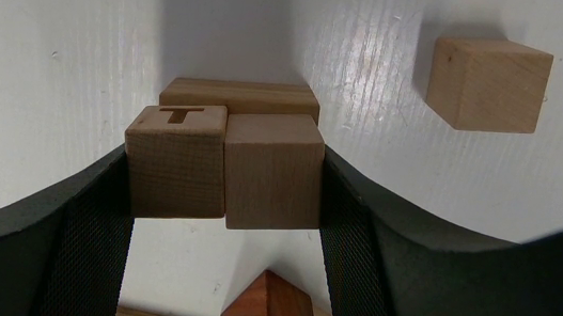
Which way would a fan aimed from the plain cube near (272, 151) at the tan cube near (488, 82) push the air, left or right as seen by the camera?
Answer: right
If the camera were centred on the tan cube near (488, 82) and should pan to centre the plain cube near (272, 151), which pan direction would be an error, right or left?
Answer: right
